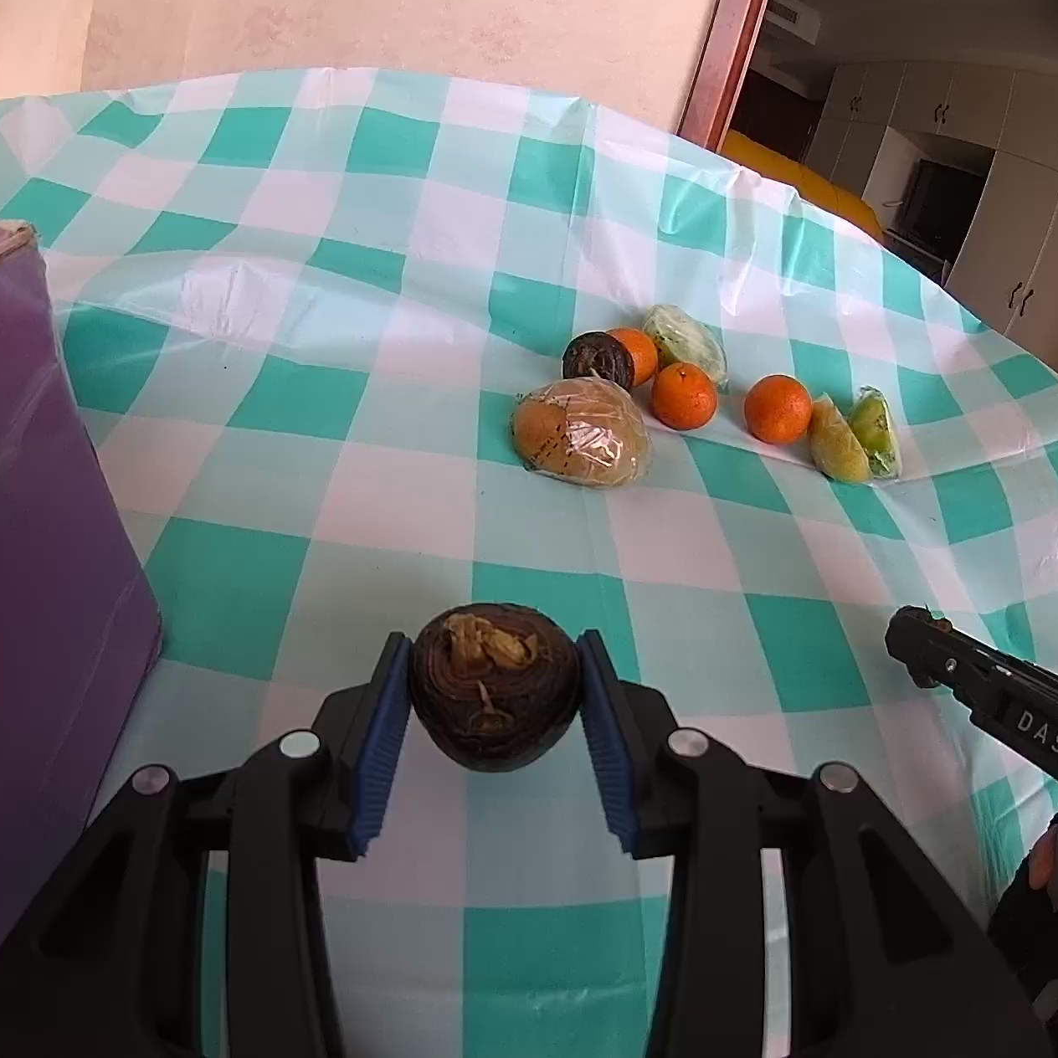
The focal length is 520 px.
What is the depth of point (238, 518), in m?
0.172
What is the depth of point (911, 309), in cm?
32.8
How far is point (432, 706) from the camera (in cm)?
10.7
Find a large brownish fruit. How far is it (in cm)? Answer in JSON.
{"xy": [496, 689], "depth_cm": 10.4}
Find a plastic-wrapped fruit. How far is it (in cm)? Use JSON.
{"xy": [682, 338], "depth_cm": 29.1}
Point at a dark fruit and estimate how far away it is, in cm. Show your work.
Position in the image: (593, 353)
Endpoints: (565, 351), (633, 364)
Size in the image = √((633 - 565)² + (364 - 351)²) = 69 px
Actual size ≈ 3.6 cm
Distance = focal length × actual size / size in the image = 520 × 3.6 / 69 = 27.1 cm
